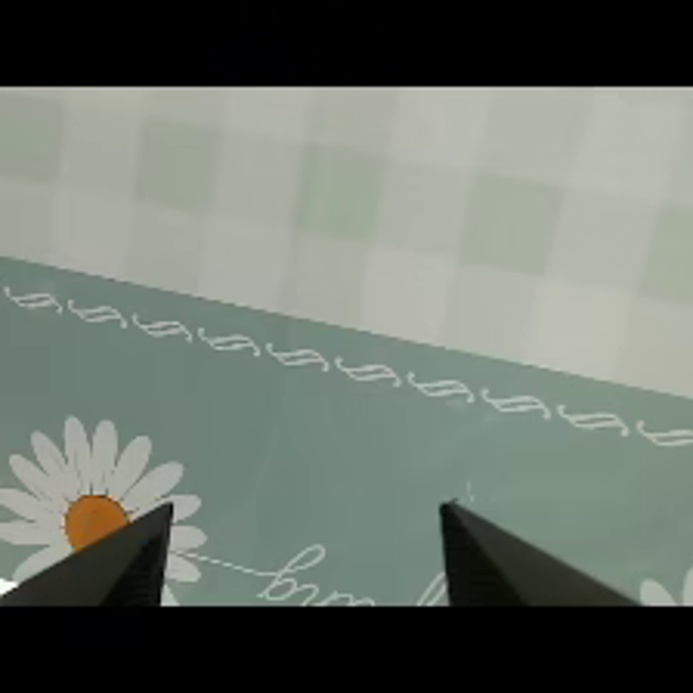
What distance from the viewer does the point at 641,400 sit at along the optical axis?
12.73 inches

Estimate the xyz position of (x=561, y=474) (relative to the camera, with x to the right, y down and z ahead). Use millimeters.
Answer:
(124, 43, 338)

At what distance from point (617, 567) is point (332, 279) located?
0.195 meters

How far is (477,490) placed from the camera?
0.348 m

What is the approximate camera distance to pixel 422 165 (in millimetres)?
314

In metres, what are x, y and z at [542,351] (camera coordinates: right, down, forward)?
(0.111, -0.016, 0.326)

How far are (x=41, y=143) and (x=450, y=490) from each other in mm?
260

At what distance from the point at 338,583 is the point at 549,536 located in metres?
0.108

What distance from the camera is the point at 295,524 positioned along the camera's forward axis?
0.368 metres

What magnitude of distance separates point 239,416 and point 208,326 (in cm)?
4.8

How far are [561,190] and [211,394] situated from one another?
18.9 centimetres

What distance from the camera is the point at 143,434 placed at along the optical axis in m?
0.369

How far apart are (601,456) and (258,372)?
0.168 m

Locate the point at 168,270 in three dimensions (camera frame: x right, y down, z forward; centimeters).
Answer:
(-6.5, -5.6, 34.7)

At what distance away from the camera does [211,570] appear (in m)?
0.381

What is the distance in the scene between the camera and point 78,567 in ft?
0.482

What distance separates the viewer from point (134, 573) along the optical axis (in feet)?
0.527

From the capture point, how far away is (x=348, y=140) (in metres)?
0.317
